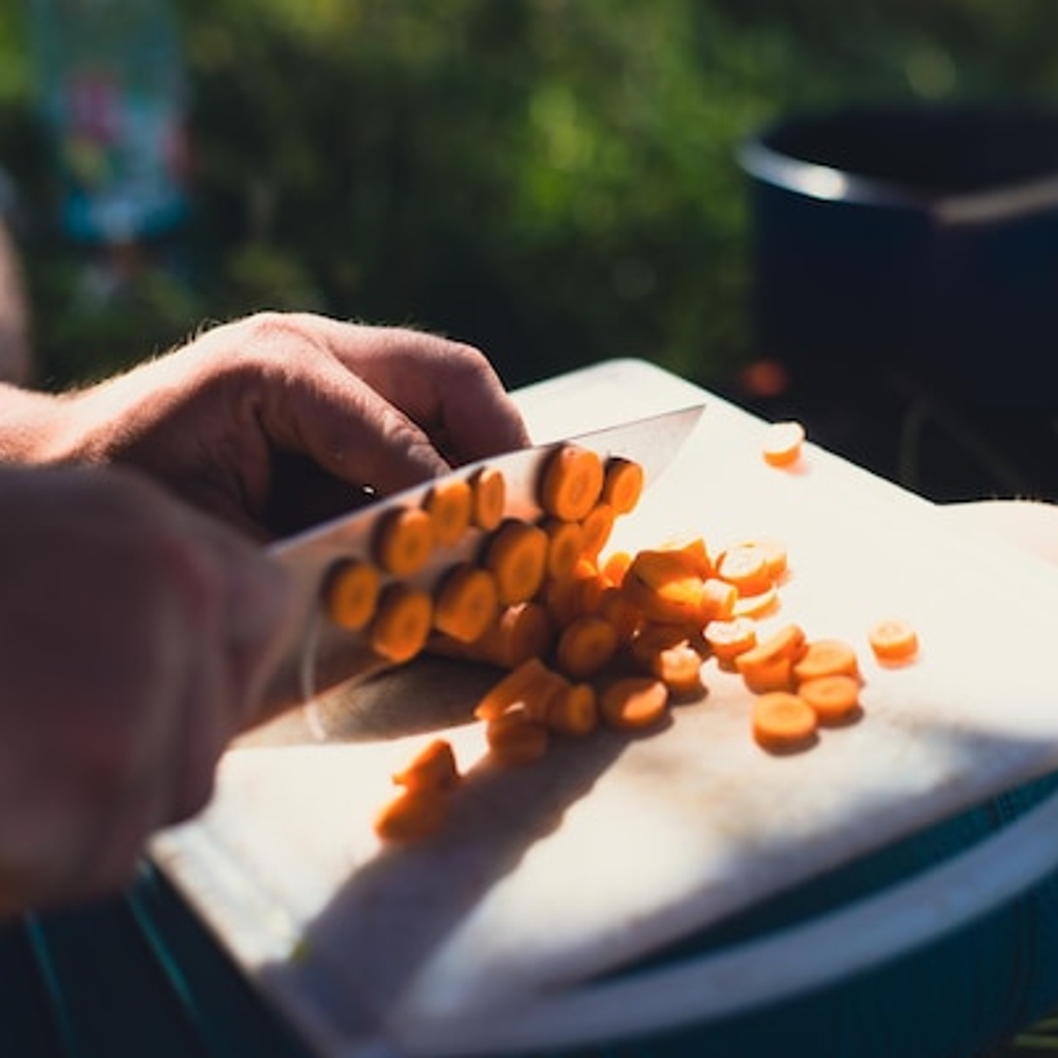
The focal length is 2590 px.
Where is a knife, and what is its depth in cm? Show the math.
Pixel: (359, 527)
Edge pixels: (248, 727), (701, 406)
Size in pixels = sqrt((701 - 248)^2 + (727 - 406)^2) = 555 px
Real size: about 14.0 cm
Depth = focal length * real size / size in pixels = 2590 * 14.0 / 555 = 65.3 cm
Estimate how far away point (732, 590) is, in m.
0.724
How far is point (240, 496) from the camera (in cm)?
72.7
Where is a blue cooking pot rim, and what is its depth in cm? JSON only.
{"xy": [911, 198], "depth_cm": 107.5}
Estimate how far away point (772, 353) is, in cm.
115.2
